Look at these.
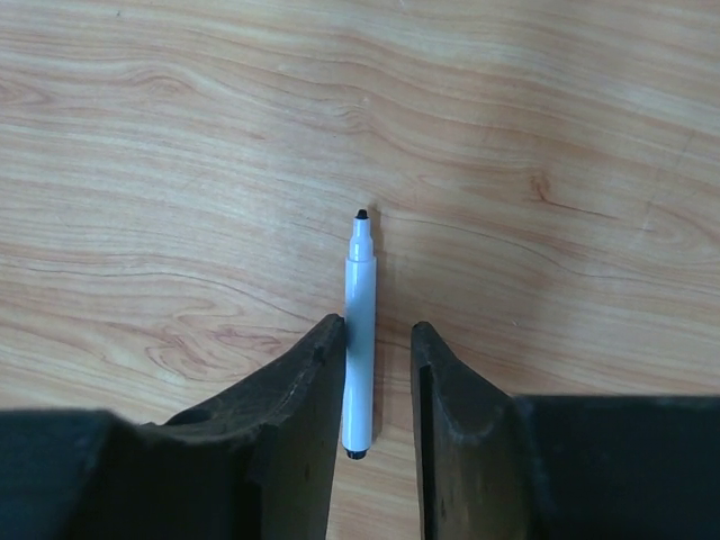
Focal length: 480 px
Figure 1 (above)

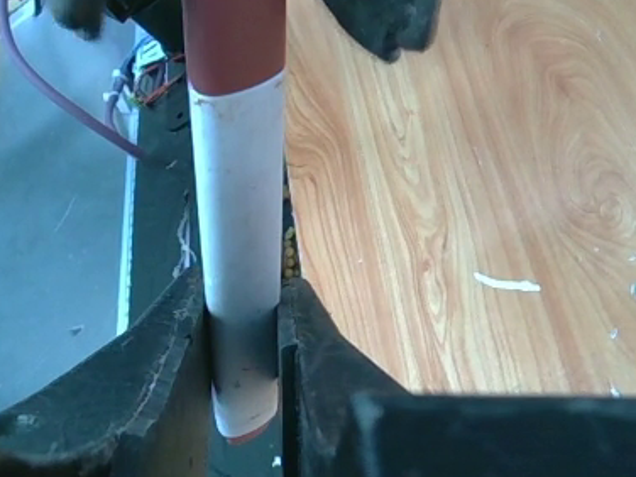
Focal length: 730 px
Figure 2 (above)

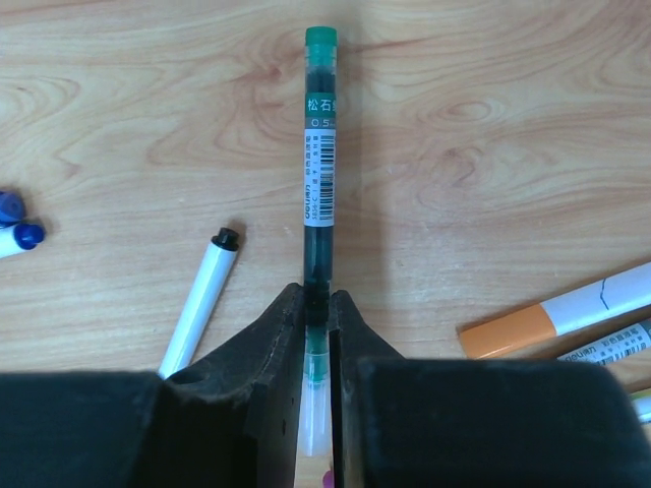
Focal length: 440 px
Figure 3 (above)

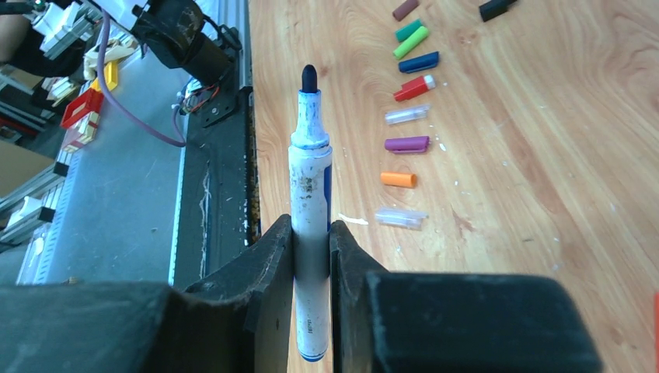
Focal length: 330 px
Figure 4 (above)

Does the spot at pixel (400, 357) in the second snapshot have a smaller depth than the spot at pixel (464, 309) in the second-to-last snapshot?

no

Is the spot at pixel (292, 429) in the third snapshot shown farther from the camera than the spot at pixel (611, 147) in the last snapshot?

no

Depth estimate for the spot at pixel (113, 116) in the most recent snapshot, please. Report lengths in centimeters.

72.0 centimetres

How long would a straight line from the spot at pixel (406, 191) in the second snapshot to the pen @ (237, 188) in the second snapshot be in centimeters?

31.5 centimetres

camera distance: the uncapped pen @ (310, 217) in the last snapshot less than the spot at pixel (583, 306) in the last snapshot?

yes

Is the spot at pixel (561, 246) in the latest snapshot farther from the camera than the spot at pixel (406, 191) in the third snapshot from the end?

no

